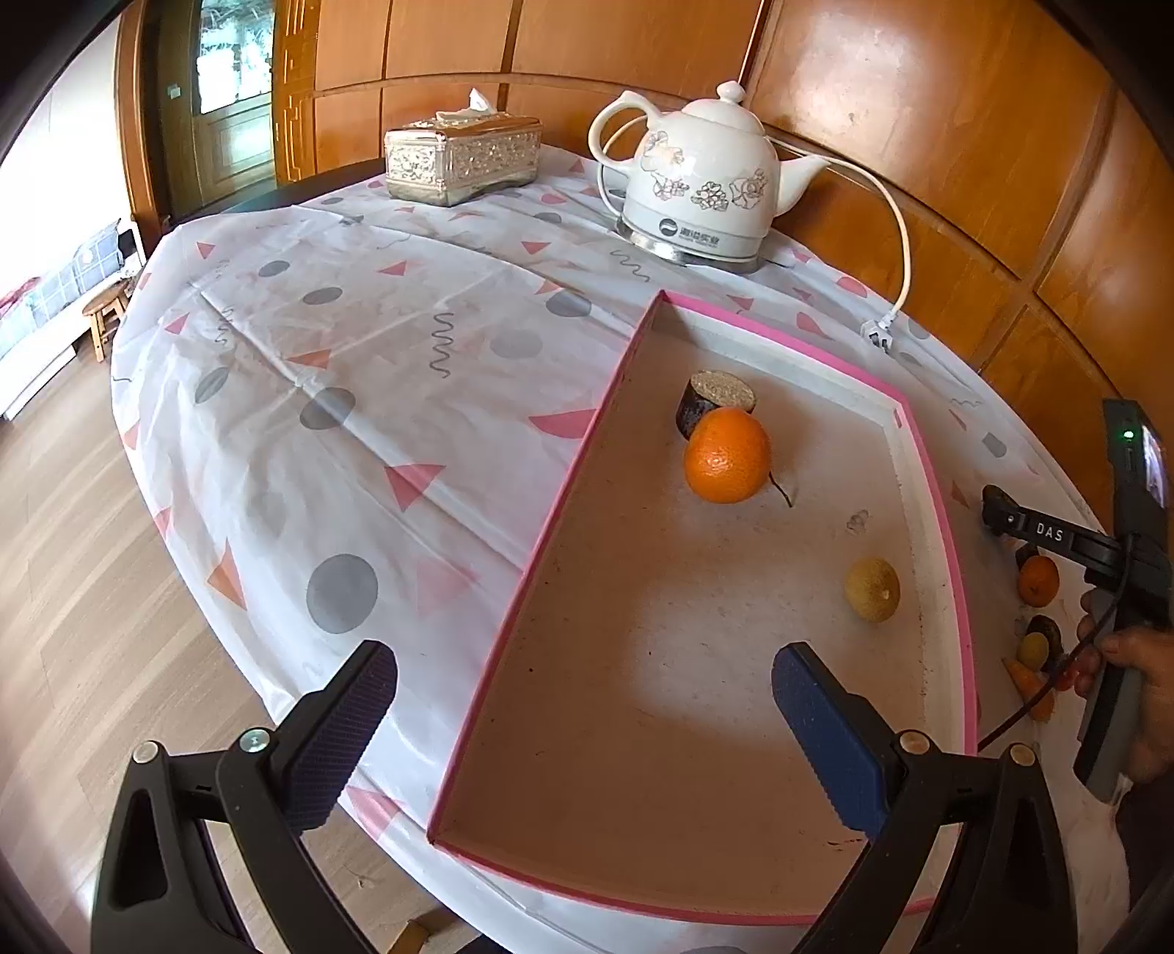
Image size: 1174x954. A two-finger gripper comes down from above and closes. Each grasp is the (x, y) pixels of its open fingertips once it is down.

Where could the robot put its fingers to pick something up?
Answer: [[833, 554], [889, 645]]

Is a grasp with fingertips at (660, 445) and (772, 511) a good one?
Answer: Yes

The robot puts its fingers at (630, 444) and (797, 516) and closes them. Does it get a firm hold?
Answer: Yes

